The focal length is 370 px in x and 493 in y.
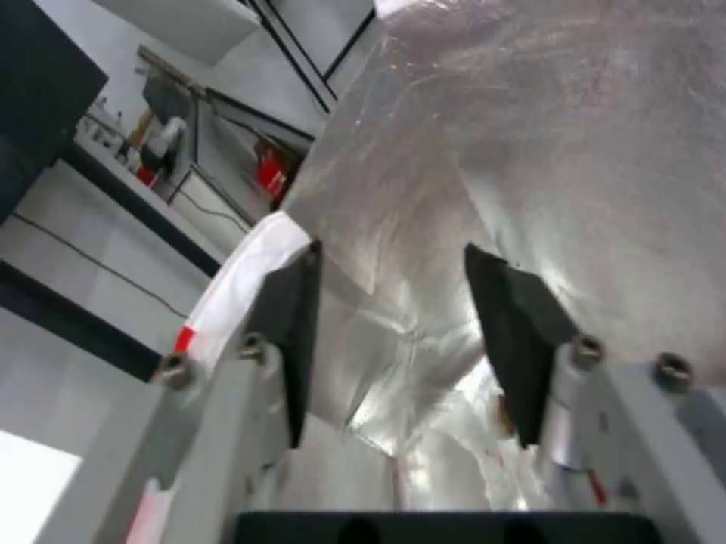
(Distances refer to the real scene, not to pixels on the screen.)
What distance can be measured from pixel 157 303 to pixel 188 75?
169.6 cm

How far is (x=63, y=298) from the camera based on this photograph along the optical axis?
2.380ft

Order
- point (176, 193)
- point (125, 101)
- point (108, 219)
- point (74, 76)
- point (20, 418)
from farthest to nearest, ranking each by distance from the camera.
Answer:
point (125, 101) → point (176, 193) → point (108, 219) → point (74, 76) → point (20, 418)

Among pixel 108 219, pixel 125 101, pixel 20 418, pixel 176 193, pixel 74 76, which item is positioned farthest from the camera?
pixel 125 101

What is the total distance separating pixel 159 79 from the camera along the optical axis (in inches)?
82.67

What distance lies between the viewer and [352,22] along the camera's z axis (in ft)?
8.76

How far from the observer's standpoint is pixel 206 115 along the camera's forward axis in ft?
7.32

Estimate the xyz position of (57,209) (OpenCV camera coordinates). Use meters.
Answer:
(-0.848, -0.129, 1.009)

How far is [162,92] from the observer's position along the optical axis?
207.9 centimetres

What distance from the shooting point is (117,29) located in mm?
2153

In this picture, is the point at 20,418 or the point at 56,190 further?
the point at 56,190

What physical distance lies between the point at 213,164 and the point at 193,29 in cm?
64.7

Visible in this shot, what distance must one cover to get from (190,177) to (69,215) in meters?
0.68

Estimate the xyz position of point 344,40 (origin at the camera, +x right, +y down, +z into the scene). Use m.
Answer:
(-0.152, -1.274, 2.699)

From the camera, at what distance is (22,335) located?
75.8 cm

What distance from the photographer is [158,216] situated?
130.0cm

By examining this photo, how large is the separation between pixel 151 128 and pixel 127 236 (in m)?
1.08

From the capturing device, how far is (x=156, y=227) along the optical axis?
1292 mm

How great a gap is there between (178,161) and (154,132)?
41.5cm

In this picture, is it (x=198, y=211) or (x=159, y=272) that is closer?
(x=159, y=272)

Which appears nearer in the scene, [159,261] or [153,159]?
[159,261]

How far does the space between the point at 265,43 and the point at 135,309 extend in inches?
75.01

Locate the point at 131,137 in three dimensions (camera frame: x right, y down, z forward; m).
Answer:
(-1.244, -0.536, 1.952)
